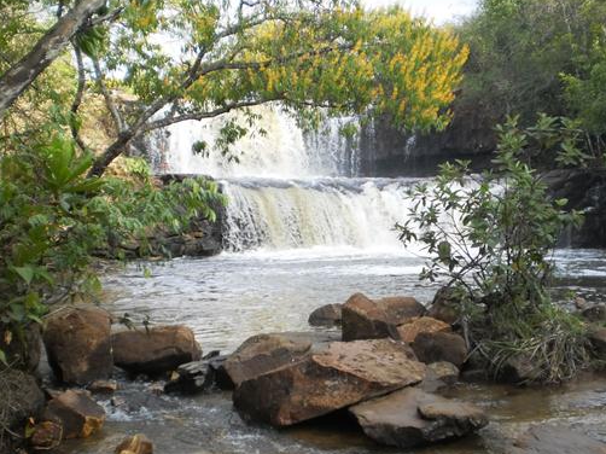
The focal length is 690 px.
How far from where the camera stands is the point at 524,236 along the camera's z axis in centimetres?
601

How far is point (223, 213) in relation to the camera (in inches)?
732

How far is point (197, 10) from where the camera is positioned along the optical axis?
8.12 meters

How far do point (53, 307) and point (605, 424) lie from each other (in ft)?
12.3

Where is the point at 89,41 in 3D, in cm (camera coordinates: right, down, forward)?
(-119, -104, 394)

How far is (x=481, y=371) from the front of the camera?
18.5 feet

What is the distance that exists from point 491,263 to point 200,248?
1278 centimetres

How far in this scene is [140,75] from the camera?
852cm

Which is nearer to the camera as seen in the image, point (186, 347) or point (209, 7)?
point (186, 347)

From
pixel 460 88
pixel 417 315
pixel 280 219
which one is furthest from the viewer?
pixel 460 88

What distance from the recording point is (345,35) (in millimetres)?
7839

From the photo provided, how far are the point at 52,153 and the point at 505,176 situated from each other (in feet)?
13.0

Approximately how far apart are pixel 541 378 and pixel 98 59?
625 centimetres

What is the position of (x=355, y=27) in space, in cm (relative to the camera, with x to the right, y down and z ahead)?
(58, -221, 771)

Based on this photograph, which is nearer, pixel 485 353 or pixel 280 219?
pixel 485 353

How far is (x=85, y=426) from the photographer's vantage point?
434cm

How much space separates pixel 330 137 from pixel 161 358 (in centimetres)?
2226

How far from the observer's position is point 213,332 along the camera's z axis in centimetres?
782

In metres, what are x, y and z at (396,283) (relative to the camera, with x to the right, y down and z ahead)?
(1.58, 0.95, 11.63)

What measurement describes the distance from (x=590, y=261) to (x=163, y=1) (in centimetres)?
1111

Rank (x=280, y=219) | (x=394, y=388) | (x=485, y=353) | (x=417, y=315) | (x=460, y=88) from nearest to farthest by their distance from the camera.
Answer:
(x=394, y=388) < (x=485, y=353) < (x=417, y=315) < (x=280, y=219) < (x=460, y=88)

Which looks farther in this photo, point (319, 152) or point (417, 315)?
point (319, 152)

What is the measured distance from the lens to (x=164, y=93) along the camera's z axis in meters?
8.13
